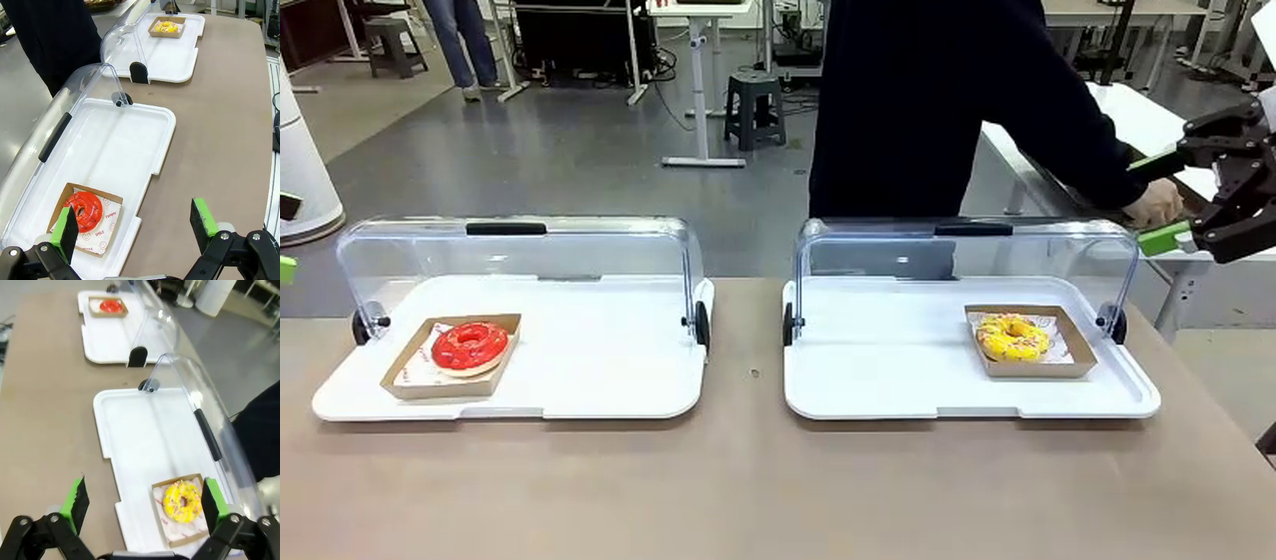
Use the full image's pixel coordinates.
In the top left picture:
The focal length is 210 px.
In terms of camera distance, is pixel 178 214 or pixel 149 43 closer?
pixel 178 214

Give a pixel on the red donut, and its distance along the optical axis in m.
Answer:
[83,211], 0.409 m

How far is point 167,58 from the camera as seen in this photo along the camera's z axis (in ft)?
2.227

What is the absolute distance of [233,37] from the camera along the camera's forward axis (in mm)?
717

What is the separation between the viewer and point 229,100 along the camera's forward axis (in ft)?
1.808

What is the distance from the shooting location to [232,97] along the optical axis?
0.553 m

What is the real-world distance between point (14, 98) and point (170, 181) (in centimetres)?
257.3

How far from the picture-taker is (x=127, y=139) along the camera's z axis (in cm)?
52.9

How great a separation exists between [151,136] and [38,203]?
0.331 m

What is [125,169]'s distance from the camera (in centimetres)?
48.5

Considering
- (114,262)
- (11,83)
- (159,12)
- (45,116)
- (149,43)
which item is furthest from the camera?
(11,83)

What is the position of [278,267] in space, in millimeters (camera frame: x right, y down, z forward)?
(61, 54, 64)

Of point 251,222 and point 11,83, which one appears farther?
point 11,83

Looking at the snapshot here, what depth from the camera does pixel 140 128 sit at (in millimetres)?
540

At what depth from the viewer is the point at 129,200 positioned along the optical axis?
442mm

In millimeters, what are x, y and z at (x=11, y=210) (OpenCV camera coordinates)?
(-209, 117, 288)

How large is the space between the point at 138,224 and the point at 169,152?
186 millimetres

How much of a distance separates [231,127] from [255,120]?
77 mm
